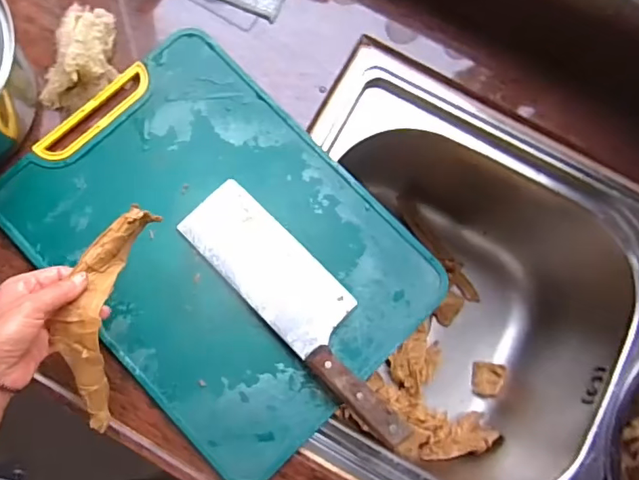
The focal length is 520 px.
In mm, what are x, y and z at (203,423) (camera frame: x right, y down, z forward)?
(-111, 174, 474)

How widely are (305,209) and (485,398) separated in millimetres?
397

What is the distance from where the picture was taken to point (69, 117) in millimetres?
518

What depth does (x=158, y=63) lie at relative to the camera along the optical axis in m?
0.547

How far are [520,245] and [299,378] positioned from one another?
1.411 feet

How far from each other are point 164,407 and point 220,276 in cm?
13.7

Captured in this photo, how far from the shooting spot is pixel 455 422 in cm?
73.5

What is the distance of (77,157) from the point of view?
1.665 ft

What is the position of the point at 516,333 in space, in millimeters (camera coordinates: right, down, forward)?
(262, 130, 774)

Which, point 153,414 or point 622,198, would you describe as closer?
point 153,414

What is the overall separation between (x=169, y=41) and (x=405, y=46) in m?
0.414

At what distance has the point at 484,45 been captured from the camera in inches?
30.32

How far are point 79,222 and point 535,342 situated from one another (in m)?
0.619

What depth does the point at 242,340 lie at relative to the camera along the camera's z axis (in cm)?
50.1

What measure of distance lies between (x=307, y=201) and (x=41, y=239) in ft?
0.901

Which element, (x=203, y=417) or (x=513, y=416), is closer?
(x=203, y=417)

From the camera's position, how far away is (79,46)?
49.9 cm

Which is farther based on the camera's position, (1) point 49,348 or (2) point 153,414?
(2) point 153,414

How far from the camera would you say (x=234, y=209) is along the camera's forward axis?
0.521 meters

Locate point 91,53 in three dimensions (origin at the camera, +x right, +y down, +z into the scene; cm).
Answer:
(-23.4, -19.1, 50.4)

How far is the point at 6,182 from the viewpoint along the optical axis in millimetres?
483

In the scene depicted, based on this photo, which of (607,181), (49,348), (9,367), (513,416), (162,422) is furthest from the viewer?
(513,416)

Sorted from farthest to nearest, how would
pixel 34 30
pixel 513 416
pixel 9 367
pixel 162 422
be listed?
1. pixel 513 416
2. pixel 34 30
3. pixel 162 422
4. pixel 9 367
